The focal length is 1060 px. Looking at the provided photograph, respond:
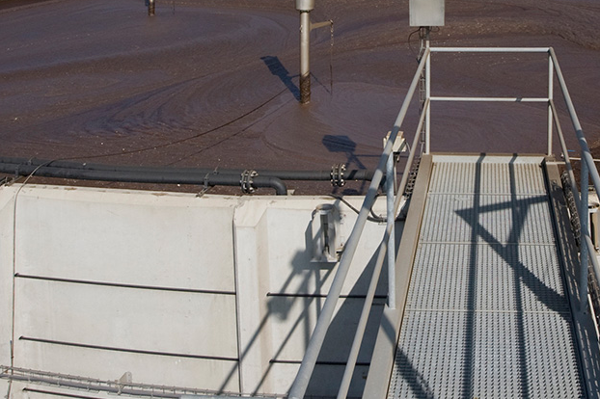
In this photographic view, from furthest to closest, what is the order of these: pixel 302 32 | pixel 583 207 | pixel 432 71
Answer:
1. pixel 432 71
2. pixel 302 32
3. pixel 583 207

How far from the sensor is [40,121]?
1368 centimetres

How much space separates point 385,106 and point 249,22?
706 centimetres

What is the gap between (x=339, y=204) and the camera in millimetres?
8935

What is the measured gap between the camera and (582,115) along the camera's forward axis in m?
12.9

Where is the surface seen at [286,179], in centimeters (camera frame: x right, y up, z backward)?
(-11, 19, -1018)

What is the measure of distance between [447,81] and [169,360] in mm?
7079

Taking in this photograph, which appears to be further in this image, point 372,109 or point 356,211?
point 372,109

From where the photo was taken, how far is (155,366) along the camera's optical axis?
987cm

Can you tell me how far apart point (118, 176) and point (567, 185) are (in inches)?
172

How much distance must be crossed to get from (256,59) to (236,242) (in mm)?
7765

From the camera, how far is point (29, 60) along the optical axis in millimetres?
17601

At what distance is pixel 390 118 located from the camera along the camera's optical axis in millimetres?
13065

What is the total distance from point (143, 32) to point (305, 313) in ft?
36.5

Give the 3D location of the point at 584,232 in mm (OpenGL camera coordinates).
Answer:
(1639, -192, -5964)

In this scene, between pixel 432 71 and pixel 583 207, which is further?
pixel 432 71

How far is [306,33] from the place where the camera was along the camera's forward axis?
13.3 metres

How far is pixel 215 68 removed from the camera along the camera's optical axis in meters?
16.1

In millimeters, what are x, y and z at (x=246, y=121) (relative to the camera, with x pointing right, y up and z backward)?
(-628, 940, -13062)

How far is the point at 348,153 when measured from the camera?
11511 millimetres

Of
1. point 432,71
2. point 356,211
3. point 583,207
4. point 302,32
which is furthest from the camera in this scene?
point 432,71

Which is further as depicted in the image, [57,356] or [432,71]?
[432,71]

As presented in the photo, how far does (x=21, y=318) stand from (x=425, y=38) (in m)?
4.70
